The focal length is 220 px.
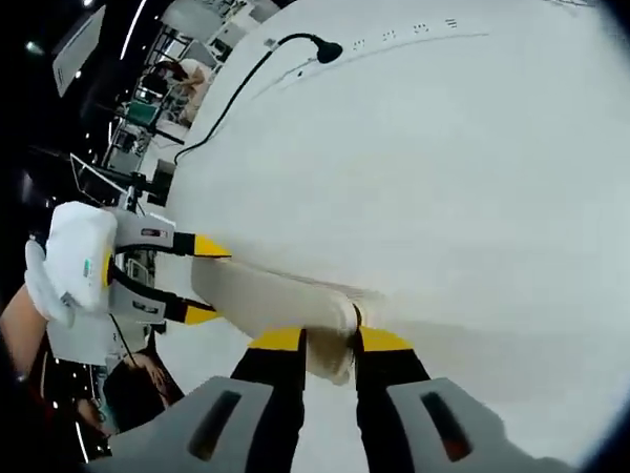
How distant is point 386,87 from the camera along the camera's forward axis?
0.171 metres

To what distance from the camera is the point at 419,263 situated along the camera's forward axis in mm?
135

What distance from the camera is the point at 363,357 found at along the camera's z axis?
80 millimetres

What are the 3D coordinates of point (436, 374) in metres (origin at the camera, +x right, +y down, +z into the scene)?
(0.079, 0.094, 0.111)

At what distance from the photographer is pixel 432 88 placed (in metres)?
0.143

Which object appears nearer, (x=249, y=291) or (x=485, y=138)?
(x=485, y=138)

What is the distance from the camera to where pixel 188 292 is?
330 millimetres

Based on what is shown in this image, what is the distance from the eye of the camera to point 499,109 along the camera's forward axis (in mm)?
106

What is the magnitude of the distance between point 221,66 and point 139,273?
2.521 meters

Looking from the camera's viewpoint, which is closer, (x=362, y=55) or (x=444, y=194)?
(x=444, y=194)

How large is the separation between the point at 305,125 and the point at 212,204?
7.54 inches

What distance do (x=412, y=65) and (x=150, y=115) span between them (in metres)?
1.895

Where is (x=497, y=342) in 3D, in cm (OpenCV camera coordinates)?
(11.3, 6.8, 9.2)

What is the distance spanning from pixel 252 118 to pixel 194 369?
43.3 cm

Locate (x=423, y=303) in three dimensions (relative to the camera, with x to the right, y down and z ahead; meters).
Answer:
(0.071, 0.044, 0.128)

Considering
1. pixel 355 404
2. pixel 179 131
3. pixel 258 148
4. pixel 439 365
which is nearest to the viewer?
pixel 439 365

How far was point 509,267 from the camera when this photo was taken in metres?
0.097

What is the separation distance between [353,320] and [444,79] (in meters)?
0.209

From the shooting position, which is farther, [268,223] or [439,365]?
[268,223]

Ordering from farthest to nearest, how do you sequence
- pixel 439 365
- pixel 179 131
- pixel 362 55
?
pixel 179 131
pixel 362 55
pixel 439 365

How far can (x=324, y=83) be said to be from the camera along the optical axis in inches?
8.81

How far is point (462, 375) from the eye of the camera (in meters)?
0.100

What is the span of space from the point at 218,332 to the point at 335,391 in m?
0.178
